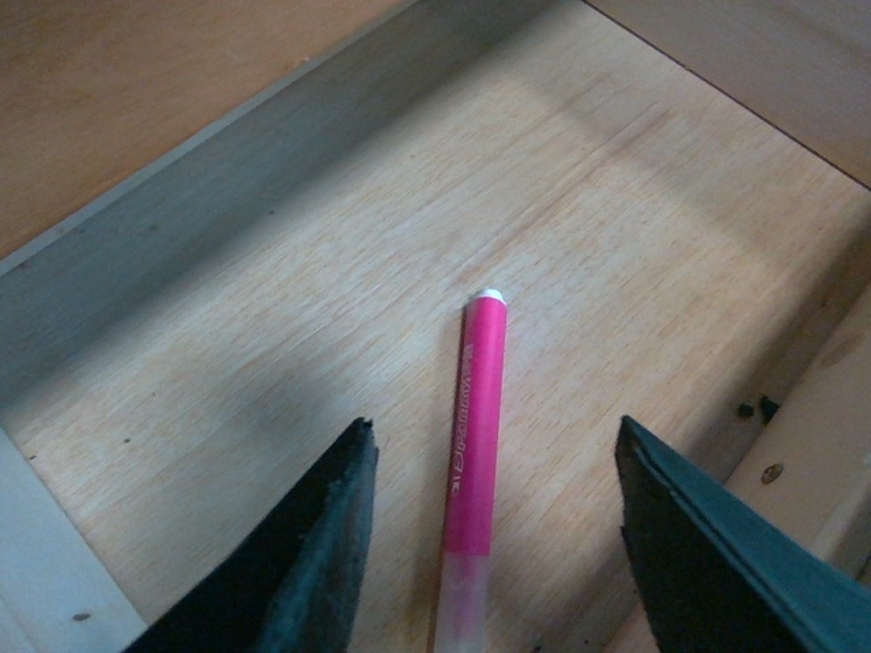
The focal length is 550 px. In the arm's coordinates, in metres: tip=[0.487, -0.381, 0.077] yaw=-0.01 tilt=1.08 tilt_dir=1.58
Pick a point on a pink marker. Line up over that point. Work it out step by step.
Pink marker: at (477, 436)
Going straight down, the gripper lands at: (462, 547)
Error right in the picture ≈ 0.006 m
Error up in the picture ≈ 0.037 m
Picture right, in the arm's axes = (cos(yaw), sin(yaw)) = (cos(-0.01), sin(-0.01)) = (1.000, -0.010)
Picture up, in the arm's axes = (-sin(yaw), cos(yaw)) = (0.010, 1.000)
Move = error right × picture right + error up × picture up = 0.006 × (1.000, -0.010) + 0.037 × (0.010, 1.000) = (0.006, 0.037) m
New position = tip + move = (0.487, -0.381) + (0.006, 0.037) = (0.493, -0.344) m
Length of the move = √(0.006² + 0.037²) = 0.037 m
Lined up before the move (within 0.02 m)? 0.037 ≥ 0.02, so no
